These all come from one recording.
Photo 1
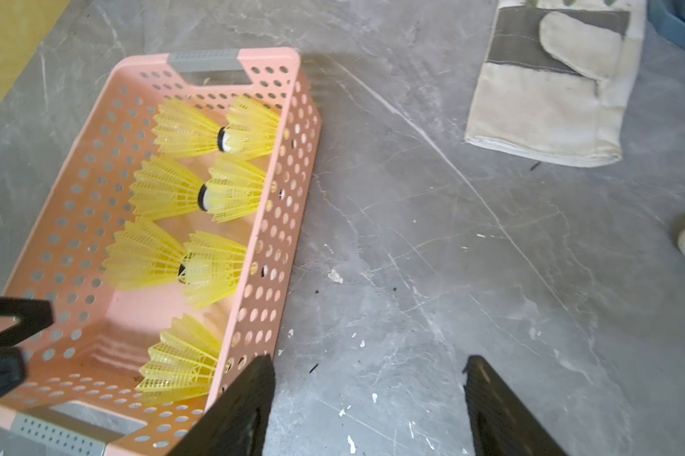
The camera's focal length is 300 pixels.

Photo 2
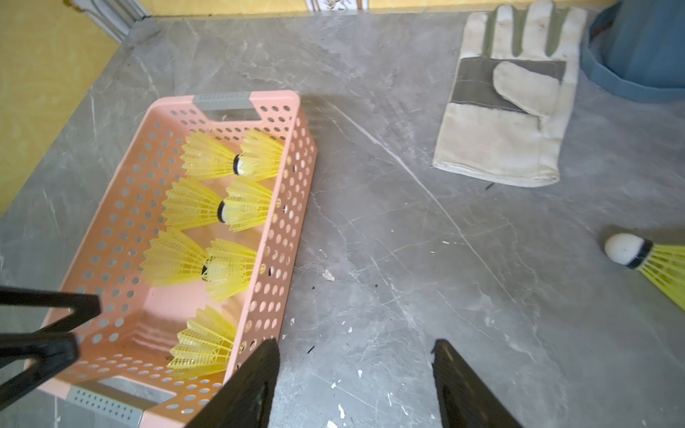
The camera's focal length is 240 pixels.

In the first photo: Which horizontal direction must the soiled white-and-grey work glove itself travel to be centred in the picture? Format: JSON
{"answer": "left"}
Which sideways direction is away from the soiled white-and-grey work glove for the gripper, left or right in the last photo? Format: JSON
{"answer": "left"}
